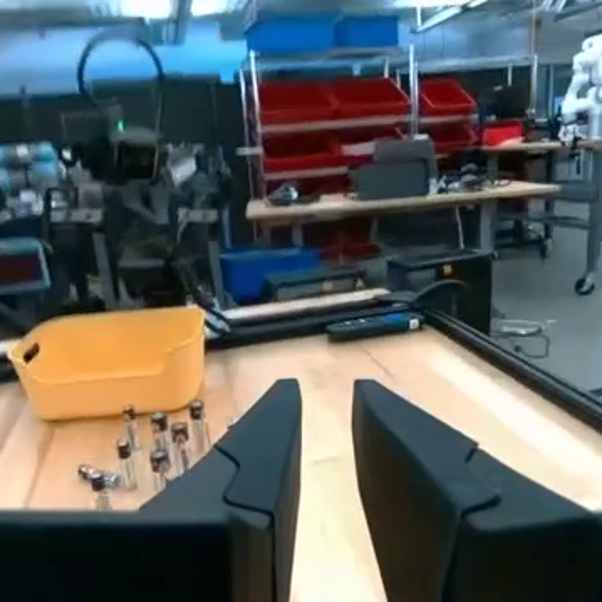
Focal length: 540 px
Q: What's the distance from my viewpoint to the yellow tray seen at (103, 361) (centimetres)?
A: approx. 63.6 cm
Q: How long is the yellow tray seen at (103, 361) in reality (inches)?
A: approx. 7.6 in
